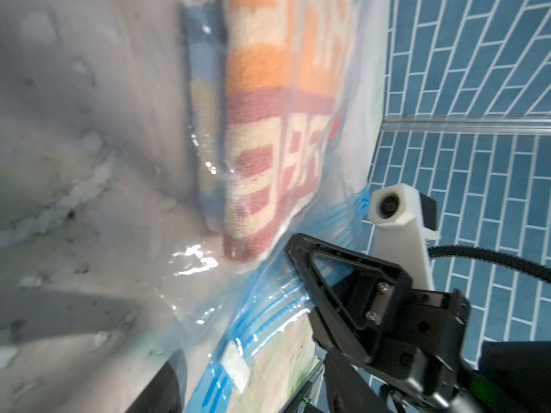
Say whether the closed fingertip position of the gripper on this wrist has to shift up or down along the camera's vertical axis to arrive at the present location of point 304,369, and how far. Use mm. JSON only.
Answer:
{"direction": "down", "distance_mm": 247}

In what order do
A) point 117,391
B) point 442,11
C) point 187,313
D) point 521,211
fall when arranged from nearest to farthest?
point 117,391
point 187,313
point 442,11
point 521,211

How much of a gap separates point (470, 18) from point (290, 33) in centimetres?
63.2

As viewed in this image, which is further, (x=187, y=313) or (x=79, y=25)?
(x=187, y=313)

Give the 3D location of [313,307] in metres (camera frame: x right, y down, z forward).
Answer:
(0.026, 0.067, 0.161)

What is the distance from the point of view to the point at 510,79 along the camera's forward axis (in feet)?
2.009

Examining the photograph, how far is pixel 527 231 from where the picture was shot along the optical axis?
63.7cm

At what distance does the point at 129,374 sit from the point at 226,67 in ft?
0.394

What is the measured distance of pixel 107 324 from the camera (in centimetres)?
7.5

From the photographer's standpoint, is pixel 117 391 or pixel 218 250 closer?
pixel 117 391

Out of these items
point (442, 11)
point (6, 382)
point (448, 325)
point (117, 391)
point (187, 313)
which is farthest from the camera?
point (442, 11)

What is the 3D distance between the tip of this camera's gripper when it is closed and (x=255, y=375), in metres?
0.156

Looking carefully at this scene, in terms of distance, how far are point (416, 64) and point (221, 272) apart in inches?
28.95

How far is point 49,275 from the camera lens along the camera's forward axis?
2.32 inches

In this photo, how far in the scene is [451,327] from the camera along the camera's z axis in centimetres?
13.5

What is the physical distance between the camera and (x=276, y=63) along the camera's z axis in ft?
0.294

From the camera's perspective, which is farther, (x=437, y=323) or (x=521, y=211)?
(x=521, y=211)

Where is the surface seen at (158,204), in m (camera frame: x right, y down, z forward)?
(-0.046, -0.001, 0.087)

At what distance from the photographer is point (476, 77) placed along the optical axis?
0.630 m

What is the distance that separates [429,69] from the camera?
645 mm

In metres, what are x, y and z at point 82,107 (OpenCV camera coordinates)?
(-0.054, -0.026, 0.062)

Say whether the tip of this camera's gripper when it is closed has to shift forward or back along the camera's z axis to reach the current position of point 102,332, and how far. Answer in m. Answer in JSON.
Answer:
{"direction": "back", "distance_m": 0.017}

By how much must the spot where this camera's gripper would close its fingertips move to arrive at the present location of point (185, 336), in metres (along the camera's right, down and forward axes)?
(-0.039, 0.007, 0.022)

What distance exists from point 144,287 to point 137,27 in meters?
0.084

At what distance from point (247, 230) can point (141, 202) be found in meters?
0.048

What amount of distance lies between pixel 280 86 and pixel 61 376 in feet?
0.397

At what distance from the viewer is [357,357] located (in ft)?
0.447
